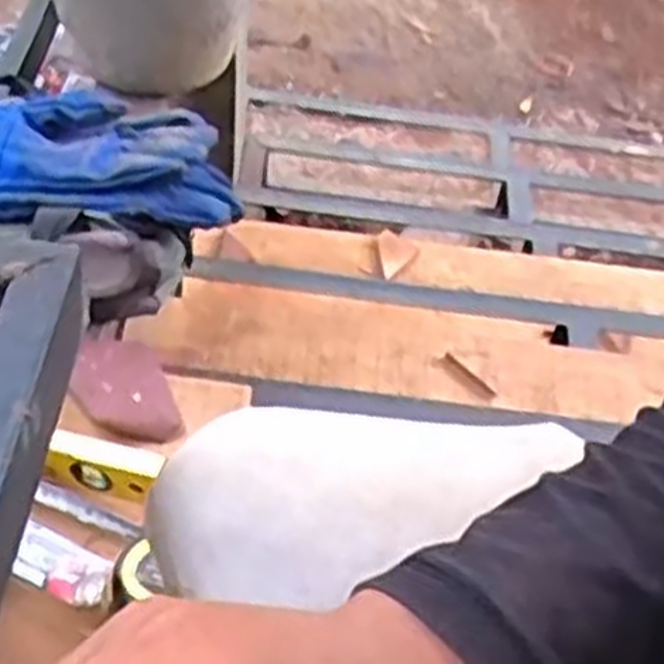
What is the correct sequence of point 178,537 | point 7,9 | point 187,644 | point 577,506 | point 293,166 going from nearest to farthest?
1. point 187,644
2. point 577,506
3. point 178,537
4. point 293,166
5. point 7,9

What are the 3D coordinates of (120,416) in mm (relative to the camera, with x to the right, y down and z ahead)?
(-183, 73, 915)

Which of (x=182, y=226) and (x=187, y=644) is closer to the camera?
(x=187, y=644)

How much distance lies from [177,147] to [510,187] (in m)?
1.104

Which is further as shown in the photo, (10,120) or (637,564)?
(10,120)

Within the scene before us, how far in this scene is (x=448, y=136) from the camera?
88.42 inches

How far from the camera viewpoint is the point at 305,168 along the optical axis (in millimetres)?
2060

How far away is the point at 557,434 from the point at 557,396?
0.815 meters

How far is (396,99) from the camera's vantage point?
93.08 inches

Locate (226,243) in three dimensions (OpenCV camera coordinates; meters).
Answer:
(-0.151, -0.127, 1.520)

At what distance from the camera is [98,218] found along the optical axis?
96.2 centimetres

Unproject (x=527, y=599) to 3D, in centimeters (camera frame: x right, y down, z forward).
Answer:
(5.4, 7.4, 29.8)

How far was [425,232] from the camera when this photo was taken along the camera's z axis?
5.604 ft

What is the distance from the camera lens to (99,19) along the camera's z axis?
113.3cm

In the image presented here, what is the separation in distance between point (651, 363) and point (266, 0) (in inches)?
56.47

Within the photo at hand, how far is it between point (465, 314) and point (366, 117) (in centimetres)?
93.9

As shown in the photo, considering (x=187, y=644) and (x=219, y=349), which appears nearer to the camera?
(x=187, y=644)

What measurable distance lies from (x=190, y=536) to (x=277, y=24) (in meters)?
2.041

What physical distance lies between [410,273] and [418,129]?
0.728 meters

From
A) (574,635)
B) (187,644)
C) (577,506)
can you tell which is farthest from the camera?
(577,506)

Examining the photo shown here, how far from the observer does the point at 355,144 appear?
2.115 metres

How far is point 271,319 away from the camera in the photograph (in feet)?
4.468

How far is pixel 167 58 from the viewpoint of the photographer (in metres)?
1.167
